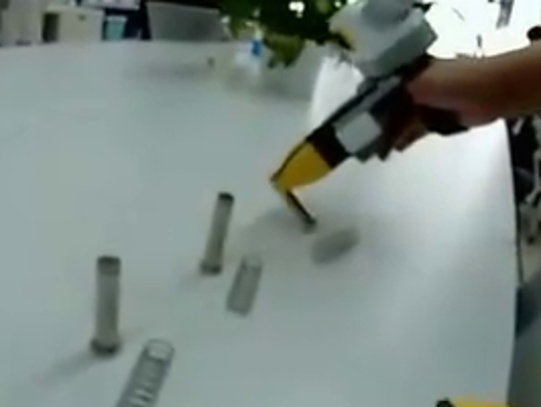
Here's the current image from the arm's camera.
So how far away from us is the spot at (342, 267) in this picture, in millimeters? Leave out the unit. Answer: 337
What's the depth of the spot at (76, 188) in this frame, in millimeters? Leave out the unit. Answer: 352
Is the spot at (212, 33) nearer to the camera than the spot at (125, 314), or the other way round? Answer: spot at (125, 314)
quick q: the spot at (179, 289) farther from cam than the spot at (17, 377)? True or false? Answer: True.
